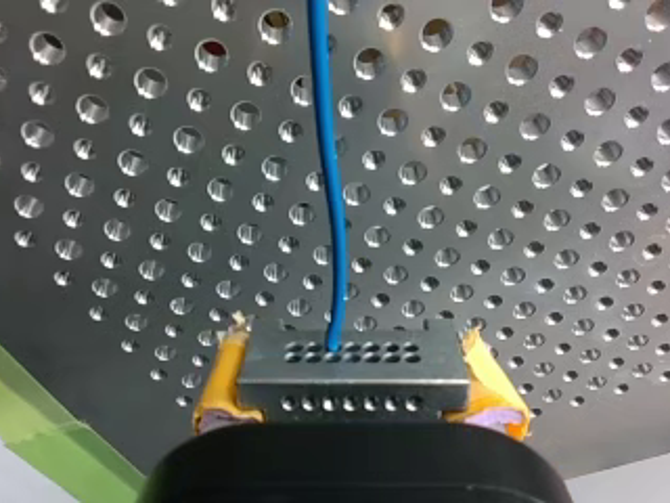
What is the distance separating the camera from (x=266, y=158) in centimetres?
20.2

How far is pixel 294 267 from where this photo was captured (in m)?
0.232

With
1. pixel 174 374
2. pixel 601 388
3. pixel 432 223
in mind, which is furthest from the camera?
pixel 601 388

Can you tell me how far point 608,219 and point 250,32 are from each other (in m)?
0.138

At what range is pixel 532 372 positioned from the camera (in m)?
0.277

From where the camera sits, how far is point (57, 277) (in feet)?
0.756

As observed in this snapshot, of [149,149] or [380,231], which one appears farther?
[380,231]

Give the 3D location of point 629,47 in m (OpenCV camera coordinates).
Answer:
(0.085, -0.059, 0.184)

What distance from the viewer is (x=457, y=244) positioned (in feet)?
0.750

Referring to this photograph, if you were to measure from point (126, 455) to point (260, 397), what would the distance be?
0.730ft

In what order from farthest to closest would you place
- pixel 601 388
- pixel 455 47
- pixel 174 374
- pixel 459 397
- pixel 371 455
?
pixel 601 388, pixel 174 374, pixel 455 47, pixel 459 397, pixel 371 455

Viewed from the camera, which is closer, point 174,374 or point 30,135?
point 30,135

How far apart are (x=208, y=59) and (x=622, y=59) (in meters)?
0.122

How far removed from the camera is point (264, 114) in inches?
7.58

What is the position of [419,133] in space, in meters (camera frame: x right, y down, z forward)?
(0.027, -0.037, 0.199)

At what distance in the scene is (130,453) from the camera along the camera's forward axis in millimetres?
302

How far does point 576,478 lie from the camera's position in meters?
0.339

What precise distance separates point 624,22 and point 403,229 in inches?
3.61

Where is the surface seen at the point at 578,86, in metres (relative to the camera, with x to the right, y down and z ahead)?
(0.074, -0.049, 0.192)

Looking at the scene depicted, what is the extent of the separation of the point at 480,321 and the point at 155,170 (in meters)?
0.141

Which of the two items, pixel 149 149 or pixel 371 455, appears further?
pixel 149 149

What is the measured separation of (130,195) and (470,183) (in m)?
0.113

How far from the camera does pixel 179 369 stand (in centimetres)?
26.5
